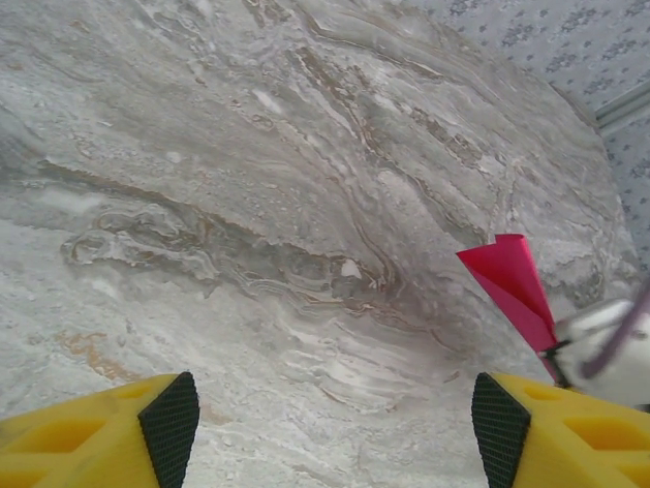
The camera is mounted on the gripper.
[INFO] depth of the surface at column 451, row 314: 42.2cm
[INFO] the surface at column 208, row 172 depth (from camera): 33.8cm
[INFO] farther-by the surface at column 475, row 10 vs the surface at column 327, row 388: 27.0cm
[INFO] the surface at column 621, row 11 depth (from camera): 60.6cm
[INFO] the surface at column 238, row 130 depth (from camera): 36.5cm
